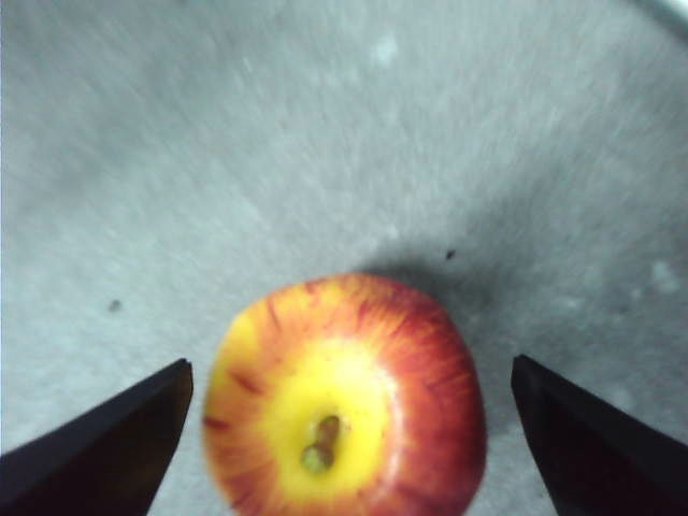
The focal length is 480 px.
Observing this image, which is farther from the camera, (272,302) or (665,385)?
(665,385)

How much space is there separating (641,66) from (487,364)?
0.376 ft

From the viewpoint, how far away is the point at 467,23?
174 mm

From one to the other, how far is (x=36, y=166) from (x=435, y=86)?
153 mm

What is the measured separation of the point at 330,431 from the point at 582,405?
5.0cm

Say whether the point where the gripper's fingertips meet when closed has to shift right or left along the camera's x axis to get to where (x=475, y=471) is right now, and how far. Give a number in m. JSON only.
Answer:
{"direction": "right", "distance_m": 0.025}

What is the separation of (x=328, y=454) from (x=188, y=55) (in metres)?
0.155

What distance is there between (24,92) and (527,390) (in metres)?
0.209

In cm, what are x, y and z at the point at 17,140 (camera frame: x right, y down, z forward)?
(-13.0, -4.5, 18.8)

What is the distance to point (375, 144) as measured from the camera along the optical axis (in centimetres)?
17.3

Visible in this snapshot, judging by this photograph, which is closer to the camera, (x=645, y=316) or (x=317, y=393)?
(x=317, y=393)

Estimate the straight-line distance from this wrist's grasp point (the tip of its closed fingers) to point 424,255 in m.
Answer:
0.057

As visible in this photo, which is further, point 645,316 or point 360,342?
point 645,316

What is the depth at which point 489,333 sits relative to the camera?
0.528 ft

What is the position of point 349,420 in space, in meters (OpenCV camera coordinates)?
(-0.001, 0.034, 0.102)

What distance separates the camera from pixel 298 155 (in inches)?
6.89

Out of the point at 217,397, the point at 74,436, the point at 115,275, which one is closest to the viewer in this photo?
the point at 74,436

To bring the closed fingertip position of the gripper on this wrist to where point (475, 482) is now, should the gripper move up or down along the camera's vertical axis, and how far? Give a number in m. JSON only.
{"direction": "down", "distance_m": 0.019}

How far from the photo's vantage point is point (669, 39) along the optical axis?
0.166m

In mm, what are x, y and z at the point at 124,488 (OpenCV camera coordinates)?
(-44, 44, 93)

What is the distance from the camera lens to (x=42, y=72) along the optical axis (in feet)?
0.624

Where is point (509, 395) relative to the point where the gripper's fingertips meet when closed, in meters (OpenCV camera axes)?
(0.050, 0.015, 0.035)

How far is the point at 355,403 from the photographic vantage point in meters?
0.100

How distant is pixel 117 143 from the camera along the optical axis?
183 mm

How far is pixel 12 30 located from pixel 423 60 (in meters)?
0.165

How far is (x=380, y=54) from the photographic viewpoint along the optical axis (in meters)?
0.176

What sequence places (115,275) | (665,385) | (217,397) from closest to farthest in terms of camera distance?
(217,397), (665,385), (115,275)
